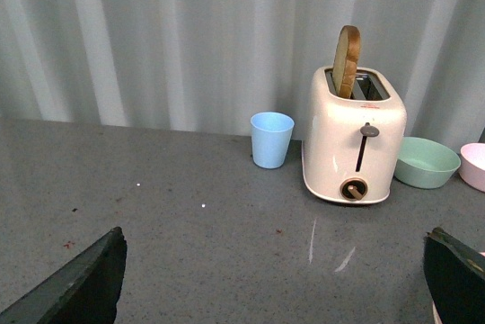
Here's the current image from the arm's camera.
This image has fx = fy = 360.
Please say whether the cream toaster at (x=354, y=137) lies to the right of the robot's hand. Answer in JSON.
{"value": true}
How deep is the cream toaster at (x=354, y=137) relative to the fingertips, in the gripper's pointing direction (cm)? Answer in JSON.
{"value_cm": 36.6}
